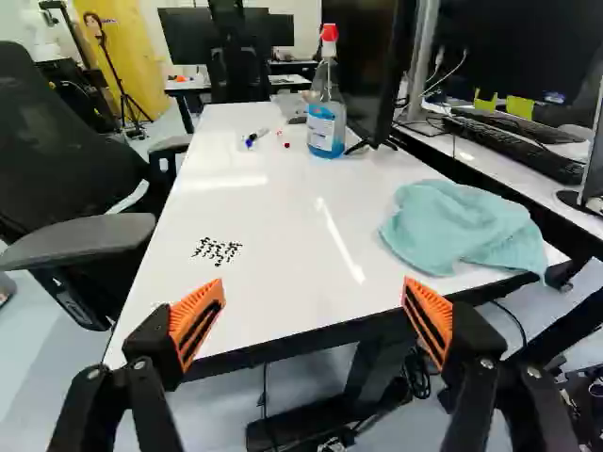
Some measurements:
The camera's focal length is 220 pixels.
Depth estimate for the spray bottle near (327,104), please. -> 52.7 centimeters
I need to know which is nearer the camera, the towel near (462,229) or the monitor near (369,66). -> The towel
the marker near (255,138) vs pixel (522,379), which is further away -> The marker near (255,138)
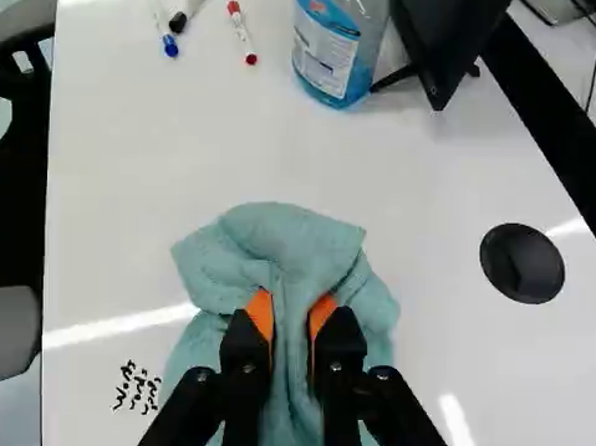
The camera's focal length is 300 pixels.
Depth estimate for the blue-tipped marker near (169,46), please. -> 42.5 centimeters
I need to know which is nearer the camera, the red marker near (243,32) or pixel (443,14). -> Pixel (443,14)
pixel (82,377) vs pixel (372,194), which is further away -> Pixel (372,194)
